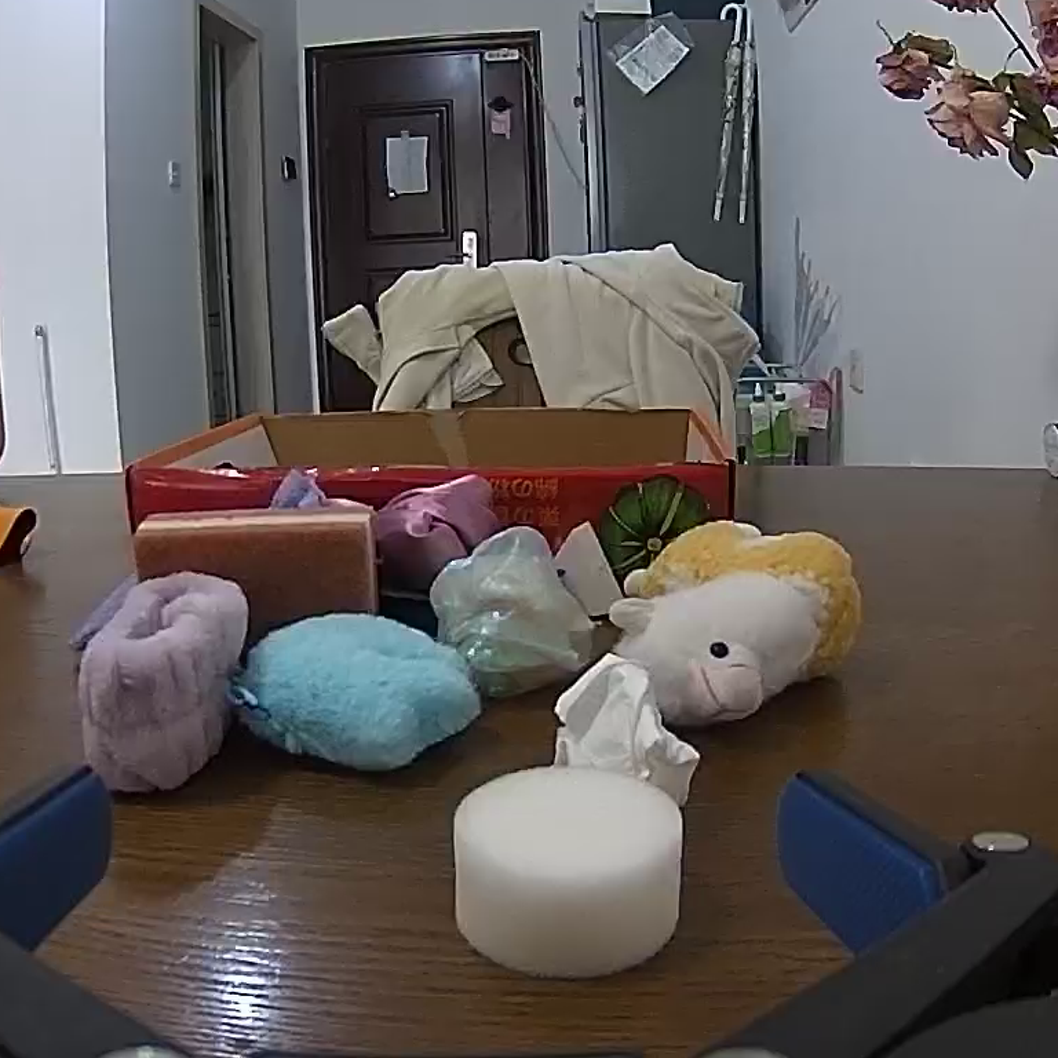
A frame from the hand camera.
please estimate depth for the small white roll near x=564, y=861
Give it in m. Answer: ~0.225 m
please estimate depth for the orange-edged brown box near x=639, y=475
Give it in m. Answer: ~0.487 m
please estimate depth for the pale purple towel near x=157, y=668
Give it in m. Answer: ~0.310 m
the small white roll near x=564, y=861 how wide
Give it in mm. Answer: ~53 mm
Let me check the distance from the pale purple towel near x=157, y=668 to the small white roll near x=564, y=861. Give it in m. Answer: ~0.149 m
